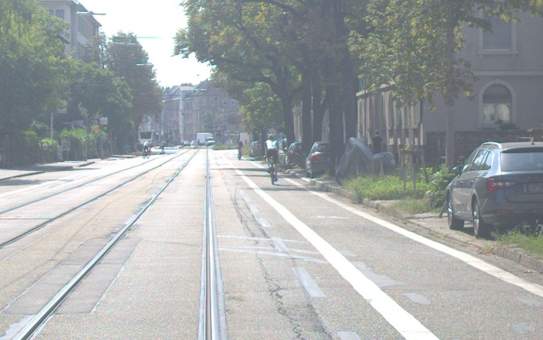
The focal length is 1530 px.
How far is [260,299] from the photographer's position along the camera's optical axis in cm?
1474

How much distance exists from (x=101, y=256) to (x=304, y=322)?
8227 mm

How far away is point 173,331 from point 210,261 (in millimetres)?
7182

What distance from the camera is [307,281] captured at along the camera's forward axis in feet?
53.7

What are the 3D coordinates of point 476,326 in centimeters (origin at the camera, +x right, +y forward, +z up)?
(168, 1263, -127)

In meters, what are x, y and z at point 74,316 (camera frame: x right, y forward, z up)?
(-1.71, 13.27, -1.25)

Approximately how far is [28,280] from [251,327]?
16.0ft

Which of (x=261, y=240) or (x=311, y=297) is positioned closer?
(x=311, y=297)

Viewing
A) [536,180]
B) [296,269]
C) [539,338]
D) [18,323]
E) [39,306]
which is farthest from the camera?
[536,180]

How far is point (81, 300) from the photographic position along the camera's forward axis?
14.6m

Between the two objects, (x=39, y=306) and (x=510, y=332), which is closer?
(x=510, y=332)

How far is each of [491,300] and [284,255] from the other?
6.03 metres

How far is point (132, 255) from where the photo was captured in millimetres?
20544

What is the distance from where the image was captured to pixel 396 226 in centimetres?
2855

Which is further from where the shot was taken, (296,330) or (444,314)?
(444,314)

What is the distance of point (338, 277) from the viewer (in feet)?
56.1

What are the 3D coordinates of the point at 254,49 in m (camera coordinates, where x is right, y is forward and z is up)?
(-0.87, 78.50, 6.15)

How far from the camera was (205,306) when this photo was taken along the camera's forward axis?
1401 cm

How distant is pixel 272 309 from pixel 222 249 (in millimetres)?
8183

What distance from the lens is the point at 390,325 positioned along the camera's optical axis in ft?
41.5

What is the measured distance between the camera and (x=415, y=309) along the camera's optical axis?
45.3 ft

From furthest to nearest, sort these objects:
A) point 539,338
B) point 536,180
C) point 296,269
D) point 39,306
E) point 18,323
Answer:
1. point 536,180
2. point 296,269
3. point 39,306
4. point 18,323
5. point 539,338

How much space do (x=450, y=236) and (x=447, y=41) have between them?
760 cm
